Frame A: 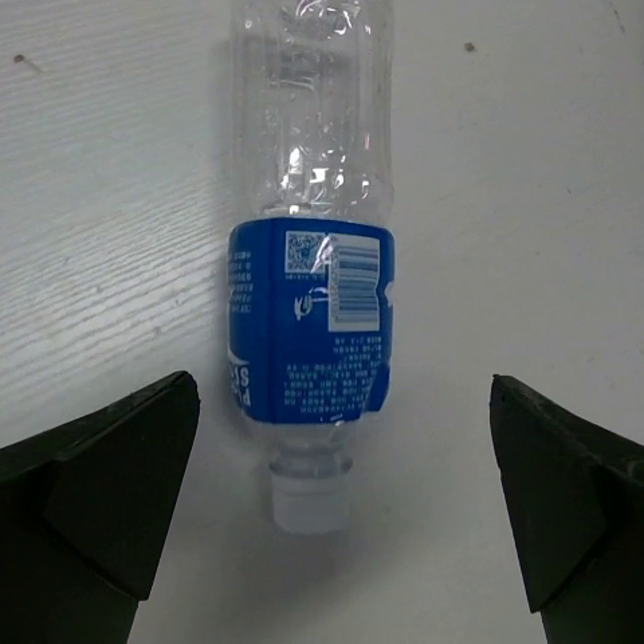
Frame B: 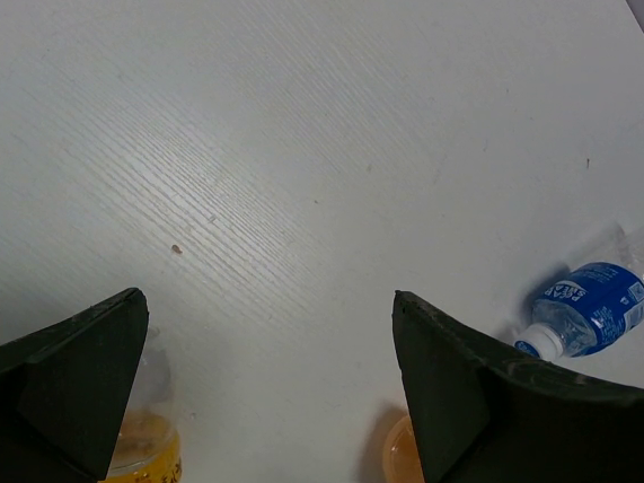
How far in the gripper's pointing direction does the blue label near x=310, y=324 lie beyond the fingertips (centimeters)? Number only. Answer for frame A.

2.9

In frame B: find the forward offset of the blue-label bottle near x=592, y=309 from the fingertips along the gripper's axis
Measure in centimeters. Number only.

10.6

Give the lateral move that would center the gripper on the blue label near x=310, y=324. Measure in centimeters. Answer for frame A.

1.1 to the left

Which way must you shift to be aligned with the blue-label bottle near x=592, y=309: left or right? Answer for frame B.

right

